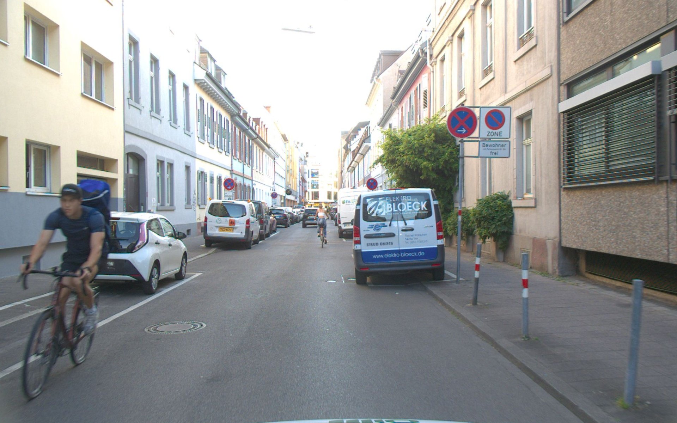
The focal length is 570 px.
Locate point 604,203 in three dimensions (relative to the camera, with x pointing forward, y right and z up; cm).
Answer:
(962, 440, 8)

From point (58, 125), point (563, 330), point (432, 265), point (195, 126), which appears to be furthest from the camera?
point (195, 126)

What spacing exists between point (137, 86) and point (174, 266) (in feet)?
36.8

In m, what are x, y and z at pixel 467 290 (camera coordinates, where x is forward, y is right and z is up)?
(10.27, 2.22, -1.41)

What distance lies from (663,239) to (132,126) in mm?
17218

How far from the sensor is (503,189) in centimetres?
1518

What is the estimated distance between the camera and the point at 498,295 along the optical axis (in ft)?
31.3

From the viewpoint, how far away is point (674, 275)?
835cm

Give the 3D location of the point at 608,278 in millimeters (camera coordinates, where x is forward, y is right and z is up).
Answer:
(10283, 4784, -1209)

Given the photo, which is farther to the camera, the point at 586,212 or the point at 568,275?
the point at 568,275

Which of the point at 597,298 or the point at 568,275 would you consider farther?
the point at 568,275

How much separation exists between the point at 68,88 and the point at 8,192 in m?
3.82

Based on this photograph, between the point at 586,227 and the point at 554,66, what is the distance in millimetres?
3404

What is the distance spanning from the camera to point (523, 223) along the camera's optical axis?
13.7m

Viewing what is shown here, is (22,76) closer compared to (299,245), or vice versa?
(22,76)

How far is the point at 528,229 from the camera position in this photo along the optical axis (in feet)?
43.8

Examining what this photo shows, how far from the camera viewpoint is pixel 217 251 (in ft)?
71.6

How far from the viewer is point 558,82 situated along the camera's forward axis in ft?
38.1

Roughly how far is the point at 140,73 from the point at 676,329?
1938 centimetres

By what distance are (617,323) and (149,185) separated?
729 inches

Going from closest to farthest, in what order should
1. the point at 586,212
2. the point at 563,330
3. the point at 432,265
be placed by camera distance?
the point at 563,330 < the point at 586,212 < the point at 432,265

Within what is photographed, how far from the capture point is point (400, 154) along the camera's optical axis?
2050 cm

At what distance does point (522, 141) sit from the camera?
45.9 ft
